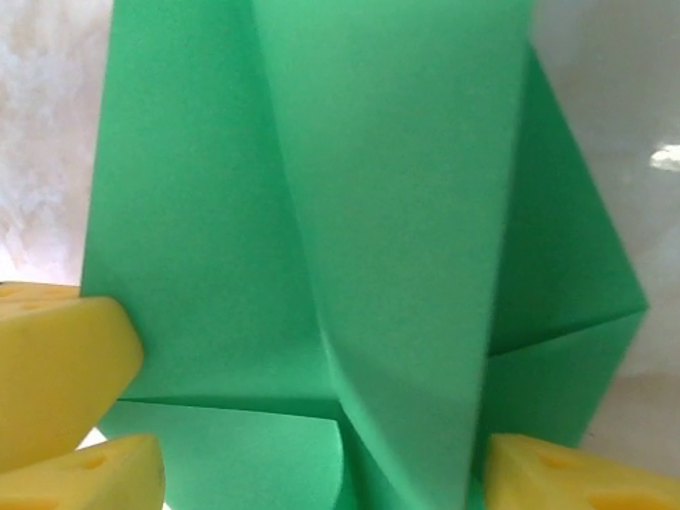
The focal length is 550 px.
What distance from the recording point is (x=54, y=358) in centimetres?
9.0

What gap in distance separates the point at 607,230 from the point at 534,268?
0.013 meters

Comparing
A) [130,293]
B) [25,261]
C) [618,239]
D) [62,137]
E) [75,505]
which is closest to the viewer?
[75,505]

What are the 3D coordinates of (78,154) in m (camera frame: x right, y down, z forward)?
(-0.092, -0.036, 0.187)

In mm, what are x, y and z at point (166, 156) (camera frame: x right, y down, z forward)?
(-33, -18, 101)

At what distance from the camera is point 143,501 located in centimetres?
8.4

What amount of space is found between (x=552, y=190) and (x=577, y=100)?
15 millimetres

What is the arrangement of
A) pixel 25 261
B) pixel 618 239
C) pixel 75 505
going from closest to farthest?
pixel 75 505 < pixel 618 239 < pixel 25 261

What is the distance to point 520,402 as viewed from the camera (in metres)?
0.097

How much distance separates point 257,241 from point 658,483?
73 millimetres

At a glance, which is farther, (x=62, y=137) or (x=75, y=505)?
(x=62, y=137)

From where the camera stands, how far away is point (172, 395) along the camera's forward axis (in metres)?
0.115

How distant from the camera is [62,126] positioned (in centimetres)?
19.0

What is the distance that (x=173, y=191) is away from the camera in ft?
0.335

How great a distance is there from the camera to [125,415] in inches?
4.66

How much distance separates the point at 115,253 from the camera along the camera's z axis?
10.7 cm

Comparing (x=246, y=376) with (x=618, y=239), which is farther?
(x=246, y=376)

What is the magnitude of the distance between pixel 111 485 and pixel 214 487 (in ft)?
0.154

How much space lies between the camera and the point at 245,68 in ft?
0.314

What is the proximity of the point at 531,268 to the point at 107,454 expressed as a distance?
74mm

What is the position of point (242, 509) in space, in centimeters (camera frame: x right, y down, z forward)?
(-2.1, 5.4, 11.4)

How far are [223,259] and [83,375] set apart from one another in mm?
32

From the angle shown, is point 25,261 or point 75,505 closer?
point 75,505
